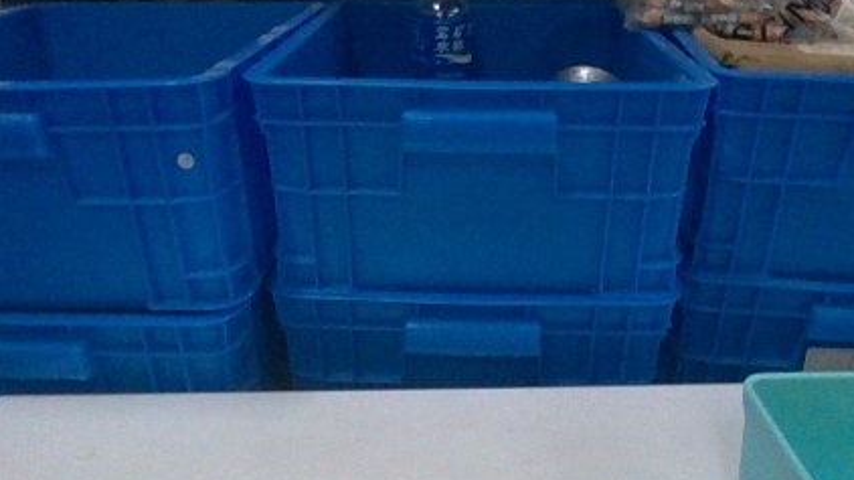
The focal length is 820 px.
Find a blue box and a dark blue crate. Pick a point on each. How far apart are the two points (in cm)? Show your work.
Blue box: at (515, 181), depth ≈ 57.1 cm
Dark blue crate: at (834, 179), depth ≈ 60.5 cm
Offset in the image plane ≈ 23.9 cm
Depth offset = 60.5 − 57.1 = 3.4 cm
Straight-line distance = √(offset in the image plane² + depth offset²) = √(23.9² + 3.4²) = 24.1 cm
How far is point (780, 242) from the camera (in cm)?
63.5
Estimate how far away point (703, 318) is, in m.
0.670
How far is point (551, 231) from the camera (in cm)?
59.3
